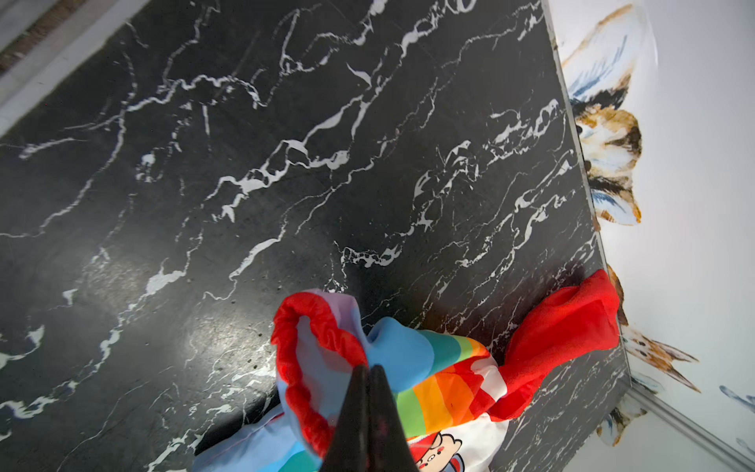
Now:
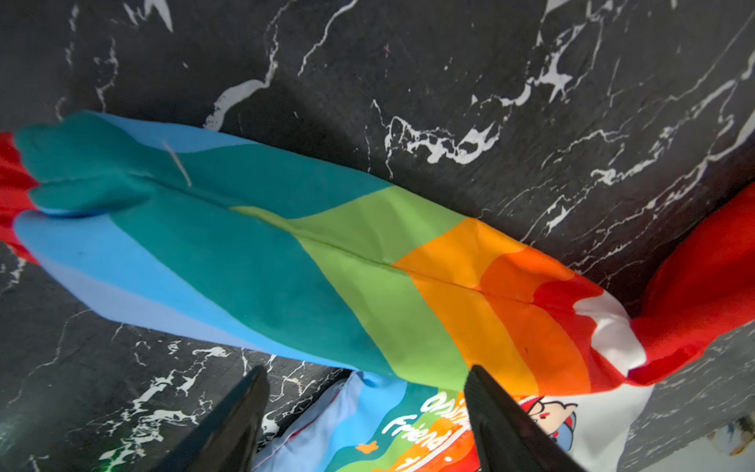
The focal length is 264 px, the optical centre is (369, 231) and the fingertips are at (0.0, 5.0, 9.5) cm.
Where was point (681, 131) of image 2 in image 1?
[495, 237]
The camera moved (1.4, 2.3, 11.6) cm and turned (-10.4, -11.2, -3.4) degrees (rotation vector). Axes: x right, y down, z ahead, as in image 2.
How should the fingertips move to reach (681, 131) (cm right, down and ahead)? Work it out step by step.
Match in image 1: (495, 237)
Lens distortion: small
Corrected for the turn = (495, 237) rotated by (10.4, 11.2, 3.4) degrees = (569, 197)
Shift in x = 569 - 681 = -112 px
Pixels from centre = 569 - 369 = 200 px
Depth = (focal length · move right - pixels from centre · move ahead) / shift = (264 · 1.4 - 200 · 11.6) / (-112) = (369.6 - 2320) / (-112) = -1950.4 / (-112) = 17.4 cm
Right of the camera ≈ 20.6 cm
Down from the camera ≈ -6.1 cm
From the fingertips = (right, down, depth) - fingertips = (20.6, -6.1, 17.4) - (0.0, 5.0, 9.5) = (20.6, -11.1, 7.9) cm
Between the fingers? no
